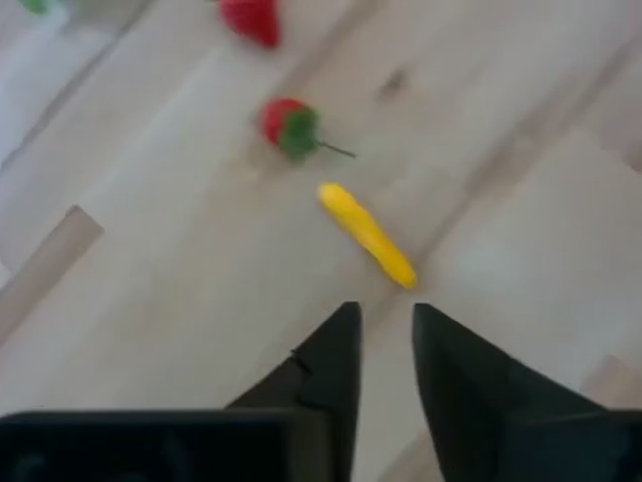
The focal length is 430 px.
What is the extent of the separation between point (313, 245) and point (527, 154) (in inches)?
4.79

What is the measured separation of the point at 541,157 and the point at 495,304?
0.080 meters

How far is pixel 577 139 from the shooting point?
21.6 cm

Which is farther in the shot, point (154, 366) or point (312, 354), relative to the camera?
point (154, 366)

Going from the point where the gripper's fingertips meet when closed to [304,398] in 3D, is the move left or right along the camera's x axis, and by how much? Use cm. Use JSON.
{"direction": "left", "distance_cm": 1.9}

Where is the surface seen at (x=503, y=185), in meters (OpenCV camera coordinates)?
(0.095, -0.029, 0.220)

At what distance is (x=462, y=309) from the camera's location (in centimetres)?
21.8

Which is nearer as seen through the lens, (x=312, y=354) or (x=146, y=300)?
(x=312, y=354)

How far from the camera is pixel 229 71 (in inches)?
9.60

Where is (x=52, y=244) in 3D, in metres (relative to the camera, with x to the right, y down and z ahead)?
(-0.150, 0.002, 0.251)

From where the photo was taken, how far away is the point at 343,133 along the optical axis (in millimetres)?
233

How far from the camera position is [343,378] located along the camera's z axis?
0.067 metres

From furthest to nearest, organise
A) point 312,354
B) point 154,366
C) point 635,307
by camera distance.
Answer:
1. point 154,366
2. point 635,307
3. point 312,354

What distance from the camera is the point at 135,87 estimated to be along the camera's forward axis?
0.822ft

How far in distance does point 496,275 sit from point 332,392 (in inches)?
7.02

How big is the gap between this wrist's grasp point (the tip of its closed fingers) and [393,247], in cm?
11.3

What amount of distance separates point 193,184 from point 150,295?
0.213ft

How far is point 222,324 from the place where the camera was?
234 millimetres

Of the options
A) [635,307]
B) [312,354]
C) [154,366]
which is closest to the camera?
[312,354]

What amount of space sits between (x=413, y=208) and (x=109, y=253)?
0.169 metres

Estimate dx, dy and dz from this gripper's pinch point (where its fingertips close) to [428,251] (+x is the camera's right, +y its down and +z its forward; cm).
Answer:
(3.9, -1.5, 11.4)

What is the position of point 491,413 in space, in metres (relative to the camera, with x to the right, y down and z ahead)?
(0.023, 0.024, 0.058)

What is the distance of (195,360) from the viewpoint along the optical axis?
235mm

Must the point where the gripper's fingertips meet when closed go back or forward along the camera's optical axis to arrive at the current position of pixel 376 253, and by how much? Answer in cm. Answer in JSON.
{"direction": "forward", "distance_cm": 11.0}

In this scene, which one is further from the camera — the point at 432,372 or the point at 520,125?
the point at 520,125

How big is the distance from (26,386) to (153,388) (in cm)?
7.4

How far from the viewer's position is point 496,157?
8.71 inches
